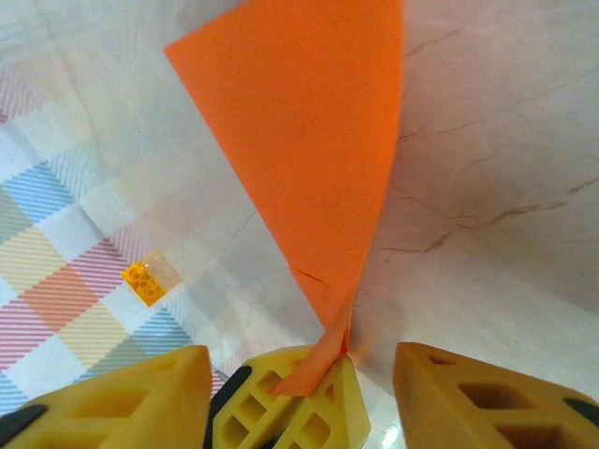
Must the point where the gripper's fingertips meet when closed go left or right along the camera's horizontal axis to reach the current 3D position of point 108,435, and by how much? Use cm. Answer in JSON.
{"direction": "left", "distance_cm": 3.1}

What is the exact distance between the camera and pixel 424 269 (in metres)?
0.111

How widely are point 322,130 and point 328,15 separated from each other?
29mm

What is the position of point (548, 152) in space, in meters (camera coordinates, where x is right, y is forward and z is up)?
(0.047, 0.067, 0.014)

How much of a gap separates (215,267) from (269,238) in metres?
0.109

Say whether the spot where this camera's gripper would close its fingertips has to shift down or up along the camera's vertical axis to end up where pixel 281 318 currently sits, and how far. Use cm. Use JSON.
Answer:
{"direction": "down", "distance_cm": 2.4}

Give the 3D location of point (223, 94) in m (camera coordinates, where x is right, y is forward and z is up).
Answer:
(-0.024, 0.123, 0.044)

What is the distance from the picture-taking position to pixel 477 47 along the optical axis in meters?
0.065

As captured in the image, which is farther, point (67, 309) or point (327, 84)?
point (67, 309)

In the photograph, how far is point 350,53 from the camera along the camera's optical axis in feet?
0.265

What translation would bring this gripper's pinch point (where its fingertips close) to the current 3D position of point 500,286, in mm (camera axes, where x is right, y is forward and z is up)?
(52, 2, 19)

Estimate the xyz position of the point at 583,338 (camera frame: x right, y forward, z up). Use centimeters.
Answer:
(6.8, 8.6, -2.7)

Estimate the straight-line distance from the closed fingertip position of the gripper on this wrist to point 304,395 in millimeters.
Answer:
63

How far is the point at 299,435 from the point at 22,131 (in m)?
0.662

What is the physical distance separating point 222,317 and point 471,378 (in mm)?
315

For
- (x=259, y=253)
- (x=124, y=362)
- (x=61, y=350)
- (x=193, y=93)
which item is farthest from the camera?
(x=124, y=362)

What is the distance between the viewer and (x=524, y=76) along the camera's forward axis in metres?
0.063

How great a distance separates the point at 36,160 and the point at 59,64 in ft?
1.708

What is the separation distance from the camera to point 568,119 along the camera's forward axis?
0.204 ft

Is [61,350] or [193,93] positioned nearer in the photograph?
[193,93]

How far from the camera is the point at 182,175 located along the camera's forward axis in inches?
7.96

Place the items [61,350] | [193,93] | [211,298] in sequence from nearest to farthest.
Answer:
[193,93], [211,298], [61,350]

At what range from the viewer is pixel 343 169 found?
10.5 centimetres

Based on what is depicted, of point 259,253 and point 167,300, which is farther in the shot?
point 167,300

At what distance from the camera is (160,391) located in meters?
0.068

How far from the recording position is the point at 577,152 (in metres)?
0.064
